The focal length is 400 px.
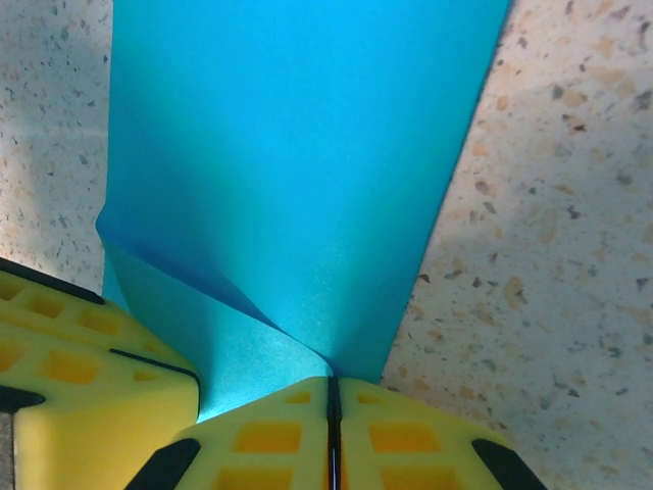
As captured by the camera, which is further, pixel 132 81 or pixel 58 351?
pixel 132 81

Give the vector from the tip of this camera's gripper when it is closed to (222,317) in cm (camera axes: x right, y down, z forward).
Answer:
(-2.8, -1.7, 1.0)

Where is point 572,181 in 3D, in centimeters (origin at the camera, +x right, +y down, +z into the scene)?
(3.9, -1.1, 6.3)

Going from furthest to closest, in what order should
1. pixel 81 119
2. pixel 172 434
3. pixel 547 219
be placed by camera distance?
pixel 81 119 > pixel 172 434 > pixel 547 219

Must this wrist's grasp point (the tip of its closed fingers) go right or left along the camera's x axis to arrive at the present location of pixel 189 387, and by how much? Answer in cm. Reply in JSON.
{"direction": "left", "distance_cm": 3.4}

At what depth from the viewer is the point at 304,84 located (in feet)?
0.265

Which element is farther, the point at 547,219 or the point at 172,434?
the point at 172,434

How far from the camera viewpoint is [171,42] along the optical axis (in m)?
0.095

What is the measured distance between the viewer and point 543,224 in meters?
0.067

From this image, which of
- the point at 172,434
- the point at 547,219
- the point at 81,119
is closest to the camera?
the point at 547,219

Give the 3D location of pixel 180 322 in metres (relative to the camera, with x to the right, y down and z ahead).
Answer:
(-0.041, 0.020, 0.110)

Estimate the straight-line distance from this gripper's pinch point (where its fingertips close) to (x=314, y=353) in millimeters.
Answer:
11

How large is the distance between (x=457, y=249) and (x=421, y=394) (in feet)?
0.108

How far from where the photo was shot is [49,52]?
4.65 inches

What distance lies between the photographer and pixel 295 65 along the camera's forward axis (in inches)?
3.19

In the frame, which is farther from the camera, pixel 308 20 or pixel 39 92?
pixel 39 92

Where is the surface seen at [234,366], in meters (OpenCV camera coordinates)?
(-0.024, 0.030, 0.102)

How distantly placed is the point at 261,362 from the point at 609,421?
72 mm

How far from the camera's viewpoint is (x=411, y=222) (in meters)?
0.077

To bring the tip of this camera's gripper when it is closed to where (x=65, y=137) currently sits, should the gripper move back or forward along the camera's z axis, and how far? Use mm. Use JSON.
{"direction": "forward", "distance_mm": 31}

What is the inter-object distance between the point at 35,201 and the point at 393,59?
136 mm

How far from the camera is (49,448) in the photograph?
64mm

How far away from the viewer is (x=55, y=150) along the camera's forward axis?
0.128m

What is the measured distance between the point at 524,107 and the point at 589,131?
0.010 meters

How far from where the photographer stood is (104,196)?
0.397 feet

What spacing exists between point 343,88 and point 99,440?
80 mm
